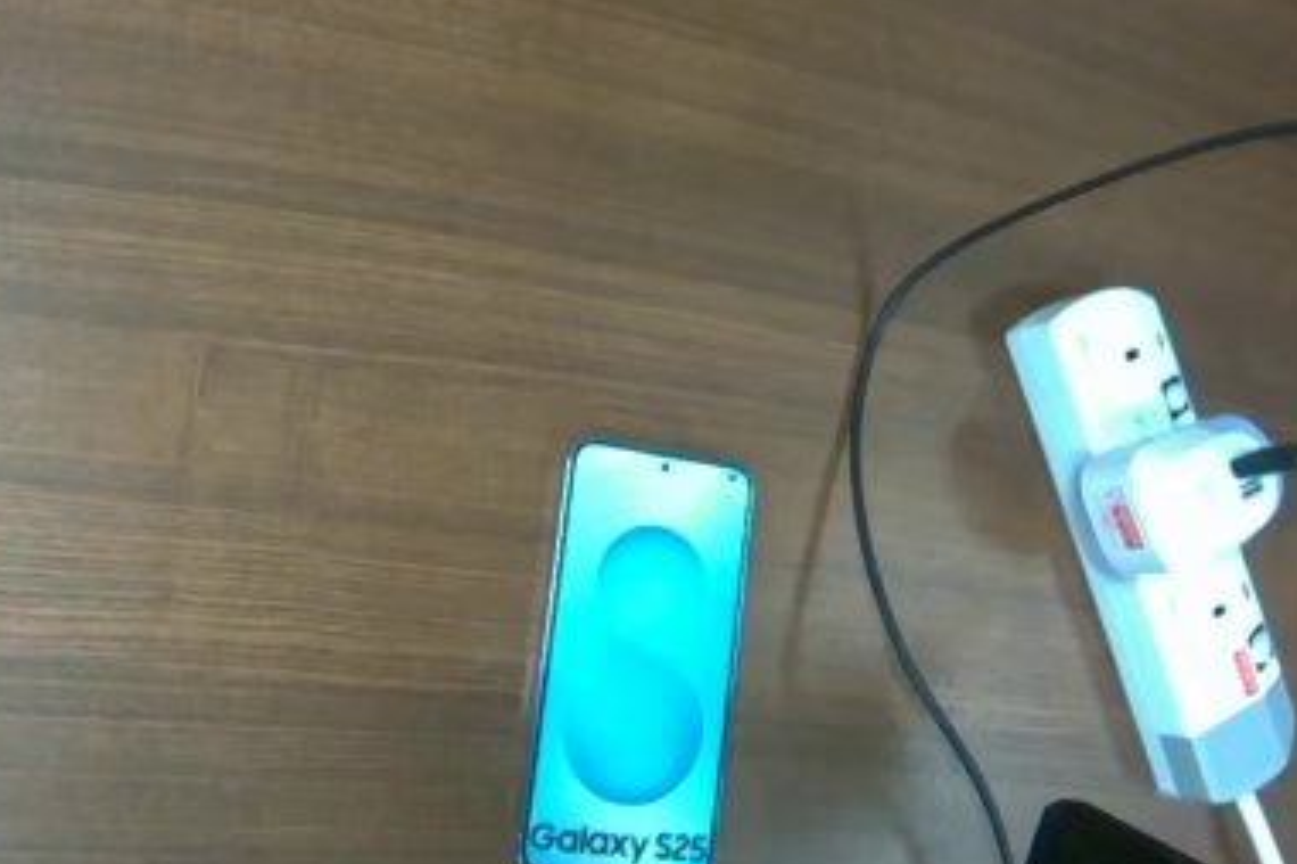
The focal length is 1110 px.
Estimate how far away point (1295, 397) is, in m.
0.498
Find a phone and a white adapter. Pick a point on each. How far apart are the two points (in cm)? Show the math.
Phone: at (639, 671), depth ≈ 38.0 cm
White adapter: at (1162, 510), depth ≈ 40.2 cm
Gap in the image plane ≈ 20.1 cm
Depth gap = 40.2 - 38.0 = 2.2 cm
Distance = sqrt(gap in the image plane^2 + depth gap^2) = sqrt(20.1^2 + 2.2^2) = 20.2 cm
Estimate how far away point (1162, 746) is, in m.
0.444
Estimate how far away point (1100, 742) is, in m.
0.447
